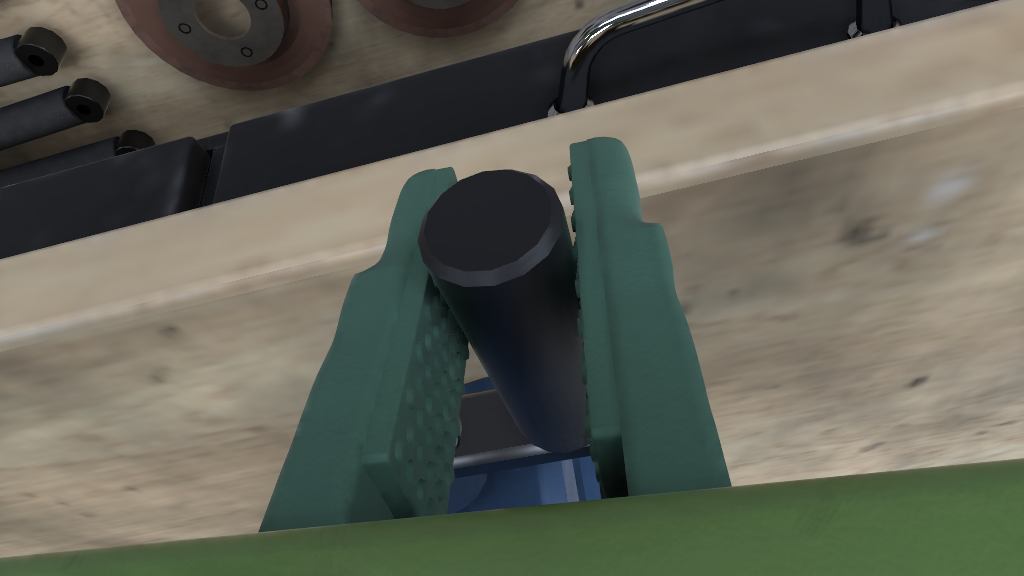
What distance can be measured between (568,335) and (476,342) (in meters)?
0.015

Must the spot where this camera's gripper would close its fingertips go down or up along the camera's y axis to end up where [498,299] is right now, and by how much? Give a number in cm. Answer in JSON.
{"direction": "down", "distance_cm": 2.9}

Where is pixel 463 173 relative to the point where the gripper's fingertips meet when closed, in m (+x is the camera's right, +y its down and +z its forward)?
(-0.017, -0.007, 0.049)

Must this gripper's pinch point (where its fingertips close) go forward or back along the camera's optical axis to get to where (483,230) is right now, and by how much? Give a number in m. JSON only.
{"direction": "back", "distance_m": 0.052}

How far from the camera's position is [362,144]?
301 millimetres

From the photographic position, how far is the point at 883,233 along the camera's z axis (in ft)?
0.677

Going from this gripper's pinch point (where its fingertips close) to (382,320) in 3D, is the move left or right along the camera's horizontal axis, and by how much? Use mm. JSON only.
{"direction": "left", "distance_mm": 21}

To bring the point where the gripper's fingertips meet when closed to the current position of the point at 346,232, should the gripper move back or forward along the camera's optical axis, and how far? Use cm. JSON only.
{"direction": "forward", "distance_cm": 4.6}

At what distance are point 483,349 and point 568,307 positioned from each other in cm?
1.6

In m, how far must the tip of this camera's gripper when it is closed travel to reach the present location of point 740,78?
0.086

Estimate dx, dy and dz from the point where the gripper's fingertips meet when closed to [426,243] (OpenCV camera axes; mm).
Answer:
(-15, 21, -51)

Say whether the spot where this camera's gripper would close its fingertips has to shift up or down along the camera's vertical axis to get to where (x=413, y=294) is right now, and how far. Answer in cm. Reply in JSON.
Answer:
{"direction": "down", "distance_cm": 2.8}

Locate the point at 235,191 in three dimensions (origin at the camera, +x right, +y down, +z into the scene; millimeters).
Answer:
(-130, -45, 303)

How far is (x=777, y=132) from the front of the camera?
174mm

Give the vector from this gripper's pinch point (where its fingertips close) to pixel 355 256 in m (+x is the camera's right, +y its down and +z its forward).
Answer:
(-0.048, 0.018, 0.043)

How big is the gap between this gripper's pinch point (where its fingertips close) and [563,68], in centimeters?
13.4

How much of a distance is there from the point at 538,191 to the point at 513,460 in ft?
0.246

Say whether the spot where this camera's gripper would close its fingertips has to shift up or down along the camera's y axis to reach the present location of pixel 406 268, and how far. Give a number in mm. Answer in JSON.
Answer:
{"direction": "down", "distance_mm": 24}

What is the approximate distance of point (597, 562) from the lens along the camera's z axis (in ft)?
0.147

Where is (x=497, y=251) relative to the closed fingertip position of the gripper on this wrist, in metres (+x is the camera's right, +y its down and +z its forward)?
(-0.005, 0.022, -0.055)
